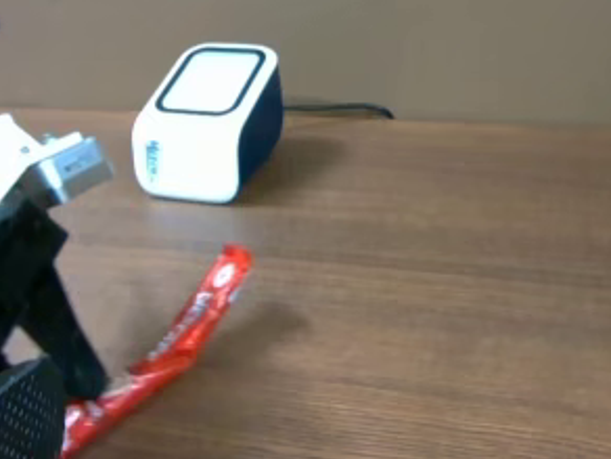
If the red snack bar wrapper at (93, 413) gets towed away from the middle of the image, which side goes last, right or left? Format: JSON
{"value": "right"}
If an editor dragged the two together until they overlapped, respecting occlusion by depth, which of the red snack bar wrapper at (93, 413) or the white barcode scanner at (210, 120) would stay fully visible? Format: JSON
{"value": "the red snack bar wrapper"}
